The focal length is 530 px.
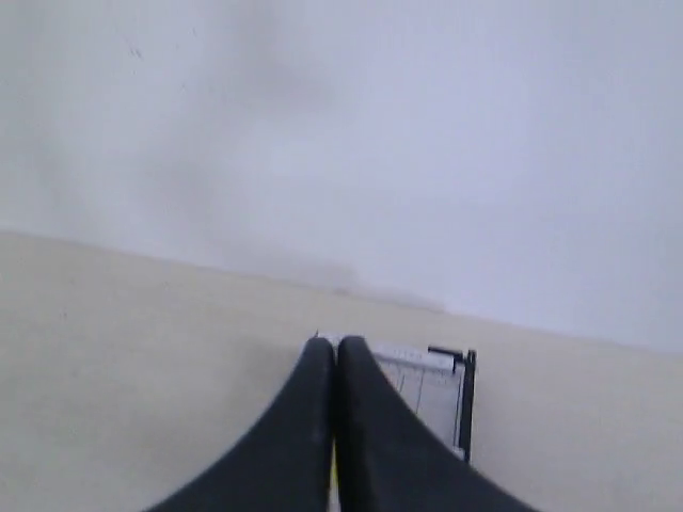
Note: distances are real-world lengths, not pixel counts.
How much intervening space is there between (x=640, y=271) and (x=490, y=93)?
0.281m

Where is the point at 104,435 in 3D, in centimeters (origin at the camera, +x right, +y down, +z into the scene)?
(-24.7, 22.3, 56.7)

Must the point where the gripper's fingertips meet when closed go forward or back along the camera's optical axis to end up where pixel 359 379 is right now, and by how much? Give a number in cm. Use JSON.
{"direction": "back", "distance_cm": 2.5}

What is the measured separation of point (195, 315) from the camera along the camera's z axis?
2.436ft

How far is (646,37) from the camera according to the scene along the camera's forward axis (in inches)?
20.44

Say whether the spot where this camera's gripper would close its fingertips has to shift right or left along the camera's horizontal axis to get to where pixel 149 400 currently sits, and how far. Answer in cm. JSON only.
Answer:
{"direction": "left", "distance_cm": 21.3}

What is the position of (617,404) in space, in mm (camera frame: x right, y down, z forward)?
(318, 202, 604)

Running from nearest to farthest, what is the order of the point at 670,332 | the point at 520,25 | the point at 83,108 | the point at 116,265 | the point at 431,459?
1. the point at 431,459
2. the point at 520,25
3. the point at 670,332
4. the point at 83,108
5. the point at 116,265

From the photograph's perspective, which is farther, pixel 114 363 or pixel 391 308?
pixel 391 308

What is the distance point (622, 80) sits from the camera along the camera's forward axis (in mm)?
544

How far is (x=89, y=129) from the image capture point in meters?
0.792

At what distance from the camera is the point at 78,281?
2.675ft

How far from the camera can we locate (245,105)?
0.692 metres

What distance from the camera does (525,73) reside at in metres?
0.569

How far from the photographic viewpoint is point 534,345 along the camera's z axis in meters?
0.692

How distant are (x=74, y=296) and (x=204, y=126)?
1.049 ft

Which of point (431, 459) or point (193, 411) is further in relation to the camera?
point (193, 411)

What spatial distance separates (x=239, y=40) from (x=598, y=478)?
62.0 centimetres

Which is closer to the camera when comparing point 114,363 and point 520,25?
point 520,25

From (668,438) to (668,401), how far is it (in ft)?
0.193

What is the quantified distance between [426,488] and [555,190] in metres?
0.611

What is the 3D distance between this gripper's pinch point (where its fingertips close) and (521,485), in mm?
487

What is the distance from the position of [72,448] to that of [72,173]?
455 mm

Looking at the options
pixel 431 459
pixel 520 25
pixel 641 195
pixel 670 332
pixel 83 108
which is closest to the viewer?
pixel 431 459

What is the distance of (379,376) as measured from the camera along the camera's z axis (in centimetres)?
9.8

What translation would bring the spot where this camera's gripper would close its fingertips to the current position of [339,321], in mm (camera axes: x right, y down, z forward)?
(5, 98, 610)

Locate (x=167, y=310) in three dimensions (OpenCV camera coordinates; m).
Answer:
(-0.240, 0.120, 0.752)
